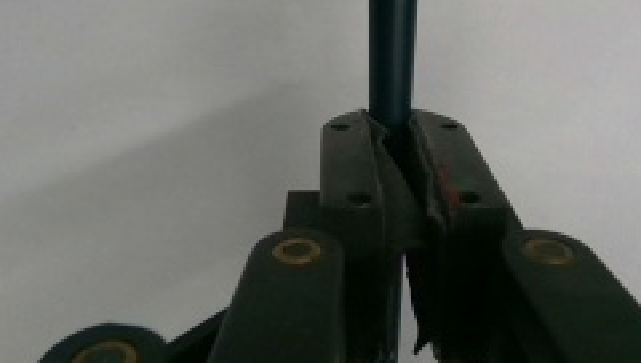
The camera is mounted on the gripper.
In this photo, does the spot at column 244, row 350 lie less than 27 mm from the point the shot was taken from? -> No
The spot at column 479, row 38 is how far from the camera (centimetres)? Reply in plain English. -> In this image, the depth of the spot at column 479, row 38 is roughly 13.6 cm.
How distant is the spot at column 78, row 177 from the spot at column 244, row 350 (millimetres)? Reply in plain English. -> The estimated distance from the spot at column 78, row 177 to the spot at column 244, row 350 is 85 mm.
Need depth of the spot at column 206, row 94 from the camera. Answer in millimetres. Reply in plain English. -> From the lens, the spot at column 206, row 94 is about 129 mm away.
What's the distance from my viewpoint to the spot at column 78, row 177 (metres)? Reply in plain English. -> The spot at column 78, row 177 has a depth from the camera of 0.126 m.
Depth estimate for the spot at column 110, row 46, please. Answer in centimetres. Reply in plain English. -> Measured from the camera, the spot at column 110, row 46 is 12.6 cm away.
